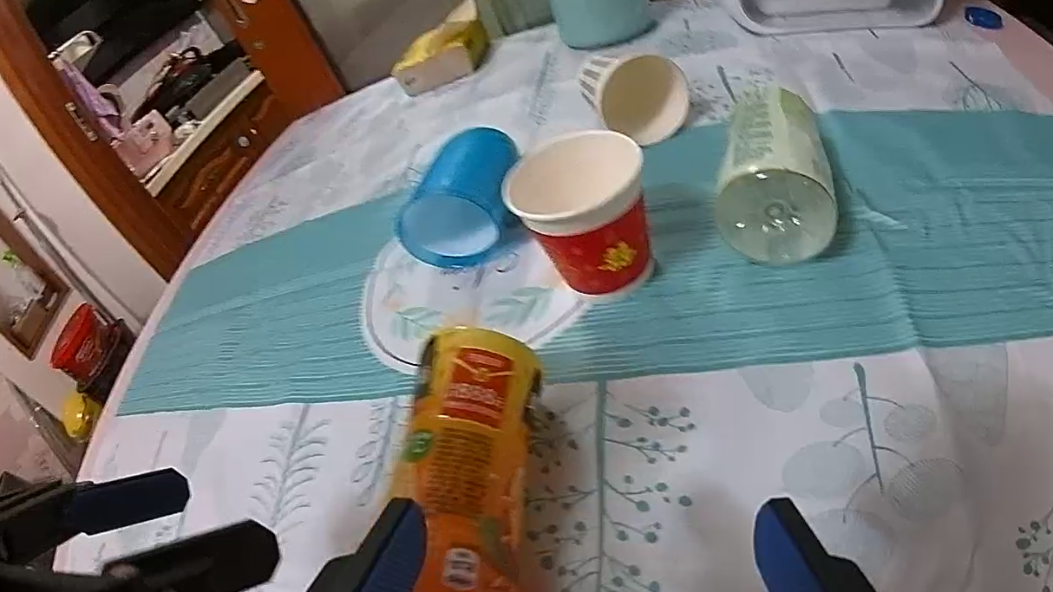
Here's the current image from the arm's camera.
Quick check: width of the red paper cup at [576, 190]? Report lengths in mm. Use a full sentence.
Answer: A gripper closing on the red paper cup at [576, 190] needs an opening of about 59mm.
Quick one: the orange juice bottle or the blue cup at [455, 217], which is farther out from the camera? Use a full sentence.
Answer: For the blue cup at [455, 217] versus the orange juice bottle, the deeper object is the blue cup.
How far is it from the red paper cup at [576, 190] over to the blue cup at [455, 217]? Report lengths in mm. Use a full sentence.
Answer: The vector from the red paper cup at [576, 190] to the blue cup at [455, 217] has a length of 102mm.
